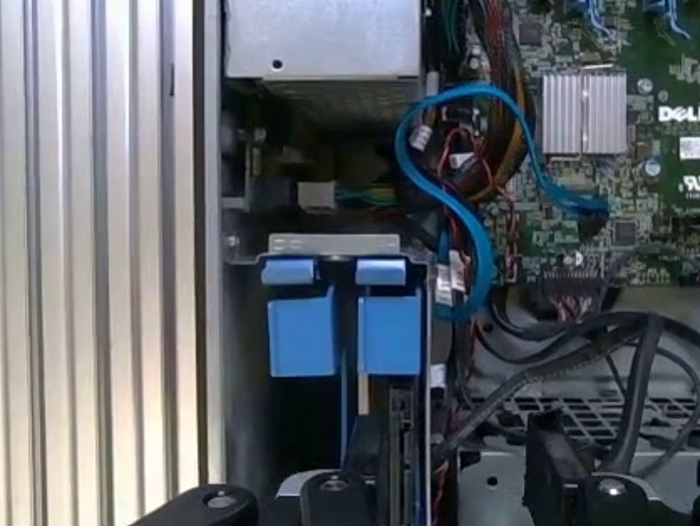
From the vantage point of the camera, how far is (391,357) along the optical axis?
224 mm

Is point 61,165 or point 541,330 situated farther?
point 61,165

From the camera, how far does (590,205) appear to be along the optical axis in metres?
0.339

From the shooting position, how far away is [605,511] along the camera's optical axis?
100 mm

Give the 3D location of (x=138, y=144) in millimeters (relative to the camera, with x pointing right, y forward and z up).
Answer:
(-118, 379, 66)

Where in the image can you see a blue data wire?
(407, 158)

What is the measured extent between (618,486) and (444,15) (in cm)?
25.4

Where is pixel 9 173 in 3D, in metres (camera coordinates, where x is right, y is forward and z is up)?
(-0.191, 0.384, 0.051)

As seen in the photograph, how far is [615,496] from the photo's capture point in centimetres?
10.5

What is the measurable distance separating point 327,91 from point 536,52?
161 millimetres

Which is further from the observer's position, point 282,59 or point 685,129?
point 685,129

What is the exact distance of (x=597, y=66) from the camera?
33.8 cm

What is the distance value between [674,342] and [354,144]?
0.681 feet

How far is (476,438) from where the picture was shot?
0.980ft

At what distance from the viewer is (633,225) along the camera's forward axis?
344 mm

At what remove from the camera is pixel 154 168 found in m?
0.379

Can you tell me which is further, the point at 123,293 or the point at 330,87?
the point at 123,293

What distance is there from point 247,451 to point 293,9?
0.539ft
